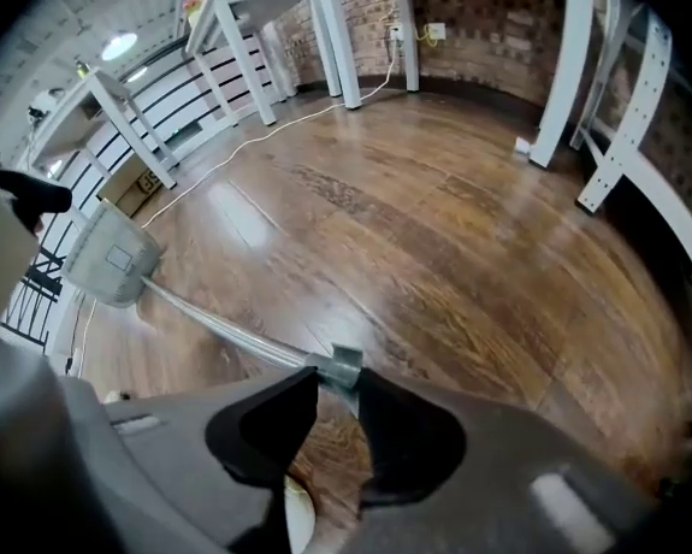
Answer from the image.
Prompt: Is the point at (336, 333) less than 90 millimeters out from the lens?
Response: No

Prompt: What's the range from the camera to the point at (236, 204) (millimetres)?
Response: 395

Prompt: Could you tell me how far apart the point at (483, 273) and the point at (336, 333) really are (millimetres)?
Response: 210

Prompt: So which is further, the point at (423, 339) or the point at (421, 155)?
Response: point at (421, 155)

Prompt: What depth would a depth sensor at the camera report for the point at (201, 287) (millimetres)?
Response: 286

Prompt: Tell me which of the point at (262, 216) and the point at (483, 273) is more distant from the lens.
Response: point at (262, 216)

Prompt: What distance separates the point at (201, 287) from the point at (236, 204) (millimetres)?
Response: 232

